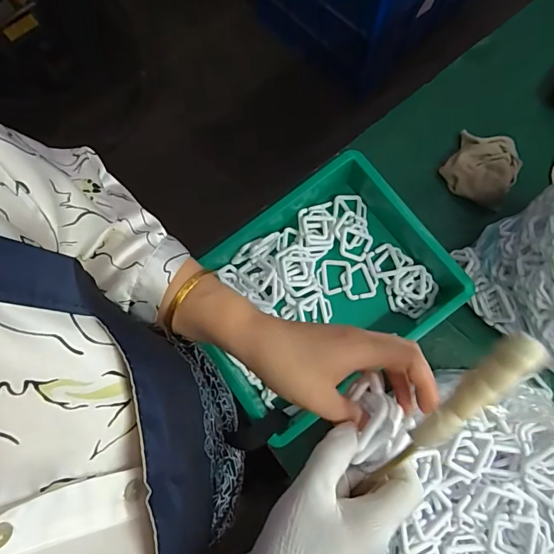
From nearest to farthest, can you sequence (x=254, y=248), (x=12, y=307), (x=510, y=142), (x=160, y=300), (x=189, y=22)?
(x=12, y=307) < (x=160, y=300) < (x=254, y=248) < (x=510, y=142) < (x=189, y=22)

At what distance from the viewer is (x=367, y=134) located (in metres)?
0.725

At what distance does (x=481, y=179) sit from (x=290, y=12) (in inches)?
47.91

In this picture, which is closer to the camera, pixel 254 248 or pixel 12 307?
pixel 12 307

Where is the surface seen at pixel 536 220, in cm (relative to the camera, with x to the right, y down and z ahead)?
(31.8, -6.9, 51.4)

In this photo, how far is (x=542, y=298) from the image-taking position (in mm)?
483

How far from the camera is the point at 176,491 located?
0.845 feet

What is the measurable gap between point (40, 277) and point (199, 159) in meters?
1.733

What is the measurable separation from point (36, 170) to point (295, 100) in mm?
1622

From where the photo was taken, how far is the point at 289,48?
64.74 inches

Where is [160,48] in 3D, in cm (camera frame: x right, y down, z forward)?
(-45.1, -88.8, 162.8)

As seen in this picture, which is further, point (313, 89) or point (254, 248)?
point (313, 89)

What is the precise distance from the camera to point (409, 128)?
0.721 metres

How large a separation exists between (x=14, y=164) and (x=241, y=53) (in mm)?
1684

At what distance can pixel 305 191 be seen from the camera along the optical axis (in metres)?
0.603

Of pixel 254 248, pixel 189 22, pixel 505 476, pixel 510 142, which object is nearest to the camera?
pixel 505 476

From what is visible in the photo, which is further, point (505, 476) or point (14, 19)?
point (14, 19)

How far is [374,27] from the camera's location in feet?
4.286

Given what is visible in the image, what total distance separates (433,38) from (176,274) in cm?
179.2

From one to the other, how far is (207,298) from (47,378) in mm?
141

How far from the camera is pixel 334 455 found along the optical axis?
0.288 m

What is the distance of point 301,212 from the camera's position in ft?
2.098

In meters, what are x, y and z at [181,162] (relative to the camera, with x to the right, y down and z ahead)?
(-0.415, -0.499, 1.834)
